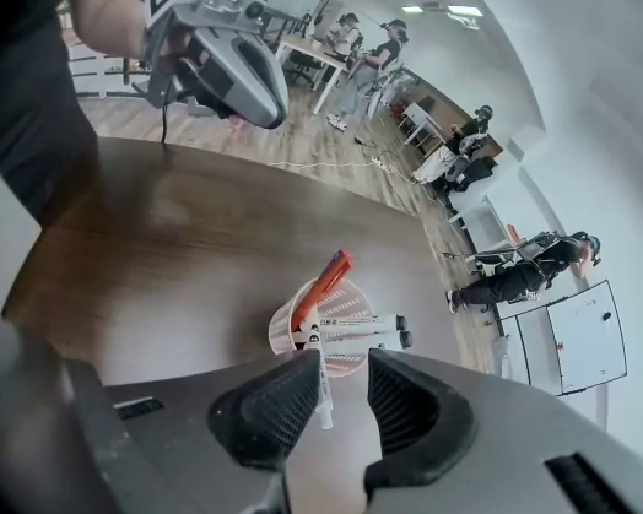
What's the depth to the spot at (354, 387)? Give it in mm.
approx. 223mm
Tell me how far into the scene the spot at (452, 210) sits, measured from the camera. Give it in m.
approx. 2.788m
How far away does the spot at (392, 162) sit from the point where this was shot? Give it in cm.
approx. 245.6cm
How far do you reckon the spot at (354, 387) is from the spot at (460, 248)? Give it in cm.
approx. 296.0cm
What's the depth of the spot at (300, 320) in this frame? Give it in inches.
approx. 6.5in
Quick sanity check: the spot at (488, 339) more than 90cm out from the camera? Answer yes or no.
yes
